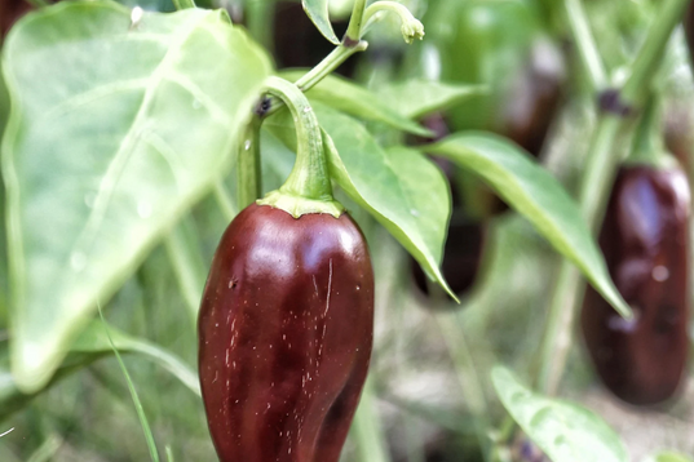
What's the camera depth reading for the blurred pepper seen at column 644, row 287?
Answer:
Measured from the camera, the blurred pepper seen at column 644, row 287 is 48.3 centimeters away.
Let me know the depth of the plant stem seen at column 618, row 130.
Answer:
The depth of the plant stem seen at column 618, row 130 is 46.4 centimeters.
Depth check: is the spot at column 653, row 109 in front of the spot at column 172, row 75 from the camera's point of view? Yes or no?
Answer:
No.
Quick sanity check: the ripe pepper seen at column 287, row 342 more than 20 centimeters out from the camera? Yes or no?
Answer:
Yes.
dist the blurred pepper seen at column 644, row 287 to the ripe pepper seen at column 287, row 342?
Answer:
The straight-line distance between the blurred pepper seen at column 644, row 287 and the ripe pepper seen at column 287, row 342 is 21.0 centimeters.
